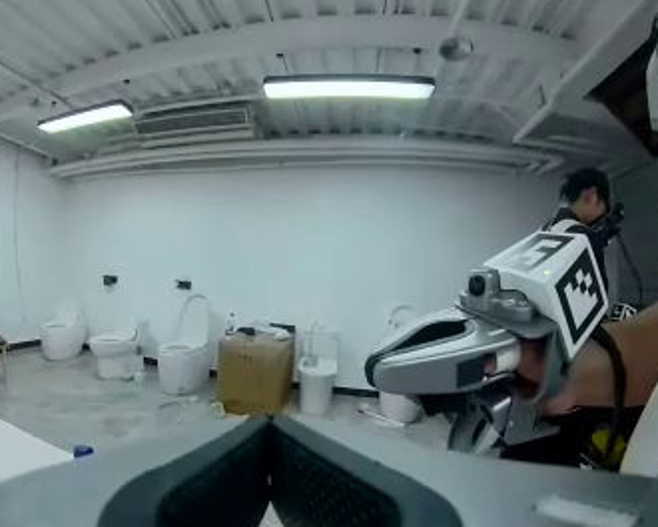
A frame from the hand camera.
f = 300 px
Query: please estimate depth for the spot at [34, 174]
Result: ~2.86 m.
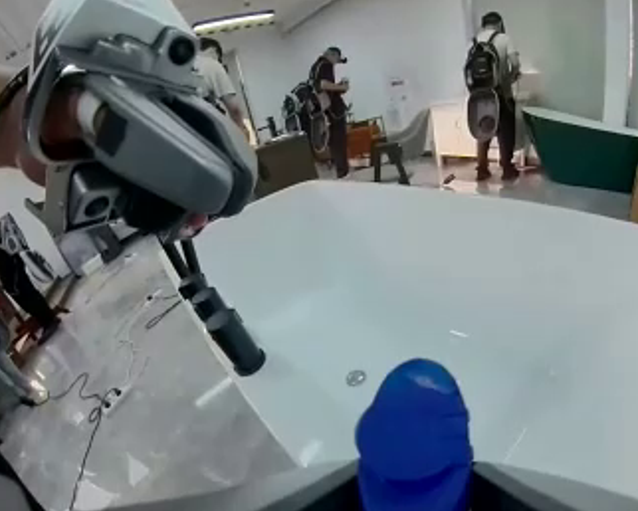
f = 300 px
Query: please estimate depth for the spot at [589, 64]
Result: ~2.08 m.
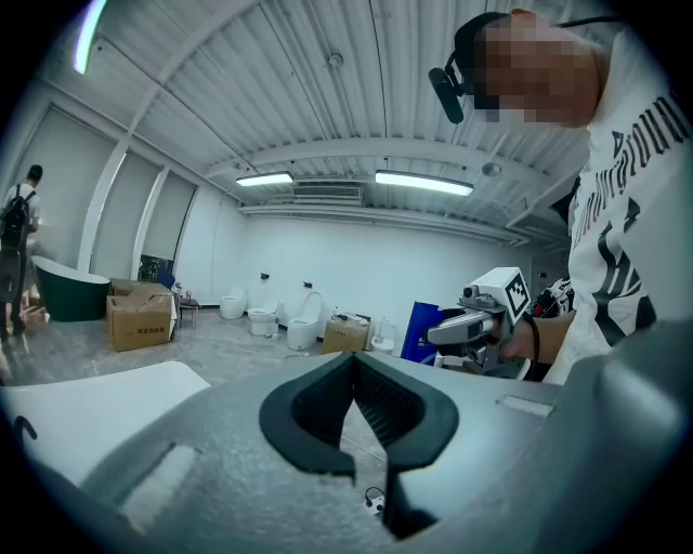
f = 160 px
Query: please estimate depth for the spot at [425, 136]
Result: ~1.38 m.
